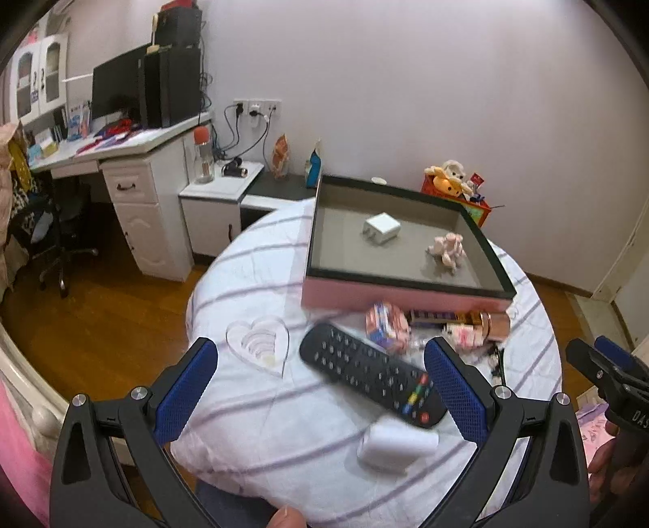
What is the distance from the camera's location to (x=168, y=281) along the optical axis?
1161 mm

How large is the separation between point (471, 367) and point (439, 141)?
1.299 metres

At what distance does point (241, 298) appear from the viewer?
0.900 ft

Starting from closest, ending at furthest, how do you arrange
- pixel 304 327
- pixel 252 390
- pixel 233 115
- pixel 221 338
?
pixel 252 390, pixel 221 338, pixel 304 327, pixel 233 115

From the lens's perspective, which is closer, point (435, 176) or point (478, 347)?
point (478, 347)

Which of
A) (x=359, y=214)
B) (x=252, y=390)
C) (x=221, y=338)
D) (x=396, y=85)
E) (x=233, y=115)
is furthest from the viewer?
(x=233, y=115)

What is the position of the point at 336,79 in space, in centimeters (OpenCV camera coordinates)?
(8.1, -86.0, 91.2)

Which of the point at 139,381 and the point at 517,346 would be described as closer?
the point at 517,346

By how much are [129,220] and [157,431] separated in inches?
46.51

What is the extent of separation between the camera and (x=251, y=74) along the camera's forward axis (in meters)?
0.909

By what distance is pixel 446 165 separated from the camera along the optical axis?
0.943 metres

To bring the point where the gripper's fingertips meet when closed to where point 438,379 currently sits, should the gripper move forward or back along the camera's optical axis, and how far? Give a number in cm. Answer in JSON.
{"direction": "back", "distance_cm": 3.8}

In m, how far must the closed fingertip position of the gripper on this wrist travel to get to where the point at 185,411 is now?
0.078

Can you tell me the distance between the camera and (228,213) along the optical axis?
1.017 meters

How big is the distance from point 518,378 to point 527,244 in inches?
67.58

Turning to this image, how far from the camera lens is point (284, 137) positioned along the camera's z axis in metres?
1.086

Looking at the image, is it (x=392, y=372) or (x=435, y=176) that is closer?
(x=392, y=372)

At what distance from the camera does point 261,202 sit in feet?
3.338

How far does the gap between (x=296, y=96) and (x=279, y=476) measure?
129.1cm

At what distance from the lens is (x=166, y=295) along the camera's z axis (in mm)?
1095

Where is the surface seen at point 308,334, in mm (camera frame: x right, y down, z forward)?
(-10, 67, 243)

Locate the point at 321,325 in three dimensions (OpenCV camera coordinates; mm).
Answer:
(3, 58, 245)

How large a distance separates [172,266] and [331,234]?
1021 millimetres

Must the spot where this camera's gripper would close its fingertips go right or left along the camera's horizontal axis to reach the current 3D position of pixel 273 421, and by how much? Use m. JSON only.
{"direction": "left", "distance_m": 0.039}

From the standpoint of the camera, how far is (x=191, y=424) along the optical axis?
186 mm

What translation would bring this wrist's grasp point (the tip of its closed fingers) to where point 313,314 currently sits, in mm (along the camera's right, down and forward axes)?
(-6, 18, 144)

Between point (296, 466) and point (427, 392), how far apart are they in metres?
0.124
